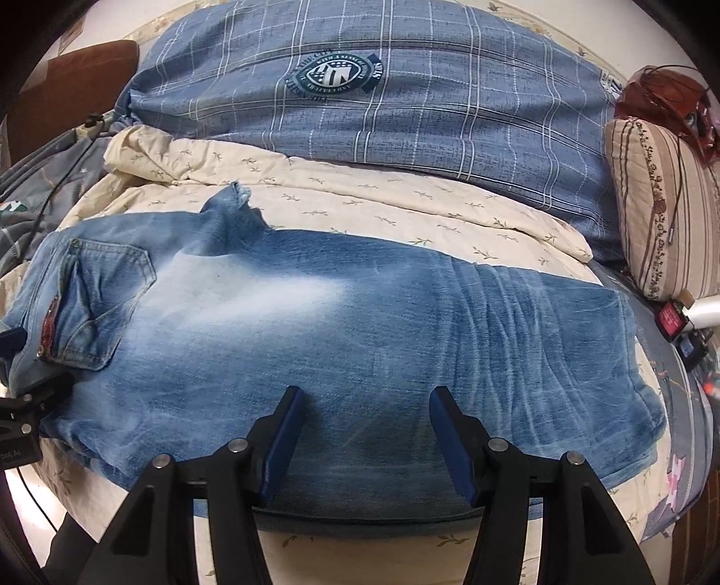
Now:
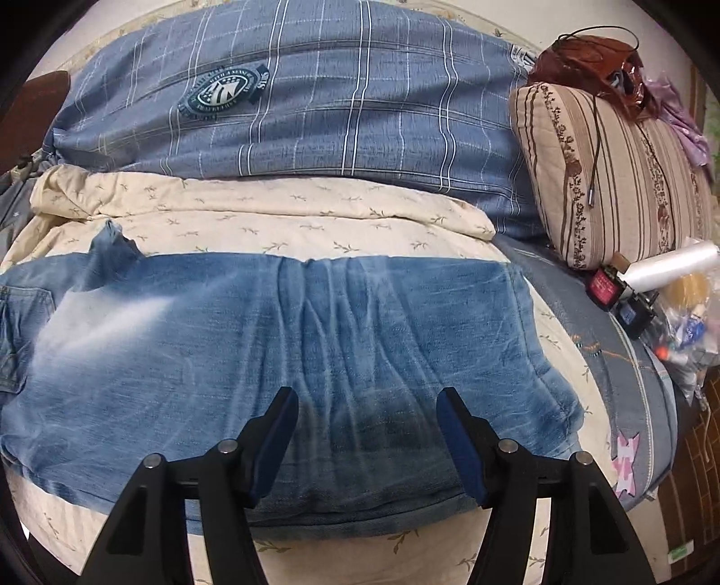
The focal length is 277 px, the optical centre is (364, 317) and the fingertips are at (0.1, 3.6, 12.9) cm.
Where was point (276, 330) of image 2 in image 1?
[466, 327]
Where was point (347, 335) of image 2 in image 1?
[521, 340]
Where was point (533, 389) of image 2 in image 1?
[632, 401]
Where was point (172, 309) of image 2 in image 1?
[356, 293]
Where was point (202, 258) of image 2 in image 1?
[363, 242]
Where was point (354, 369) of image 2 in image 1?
[526, 370]
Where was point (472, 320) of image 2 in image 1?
[597, 338]
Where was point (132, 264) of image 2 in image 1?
[259, 234]
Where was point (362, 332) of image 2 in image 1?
[533, 338]
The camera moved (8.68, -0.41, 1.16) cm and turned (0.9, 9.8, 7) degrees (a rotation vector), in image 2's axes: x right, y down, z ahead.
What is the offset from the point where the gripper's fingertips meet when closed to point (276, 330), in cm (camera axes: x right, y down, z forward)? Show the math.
Match in image 1: (466, 327)
Lens distortion: small
With the camera's turn undone = (466, 327) rotated by (-0.9, -9.8, -7) degrees = (416, 322)
Disparity in x = 416 - 276 = 140 px
Pixels from centre = 416 - 364 = 52 px
Depth = (focal length * move right - pixels from centre * move ahead) / disparity = (277 * 8.68 - 52 * 1.16) / 140 = (2404.36 - 60.32) / 140 = 2344.04 / 140 = 16.7 cm
Right of the camera: about -5.6 cm
Down from the camera: about 0.8 cm
From the fingertips = (right, down, depth) - fingertips = (-5.6, 0.8, 16.7) - (0.1, 3.6, 12.9) = (-5.7, -2.8, 3.8) cm
Between the fingers? no
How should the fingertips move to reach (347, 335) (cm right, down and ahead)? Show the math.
Match in image 1: (521, 340)
Lens distortion: too large to triangulate
Estimated depth: about 16.7 cm
Right of the camera = (x - centre x) * depth / focal length = (347 - 364) * 16.7 / 277 = -1.0 cm
Down from the camera = (y - centre y) * depth / focal length = (335 - 317) * 16.7 / 277 = 1.1 cm
From the fingertips = (right, down, depth) - fingertips = (-1.0, 1.1, 16.7) - (0.1, 3.6, 12.9) = (-1.1, -2.5, 3.8) cm
Between the fingers? no
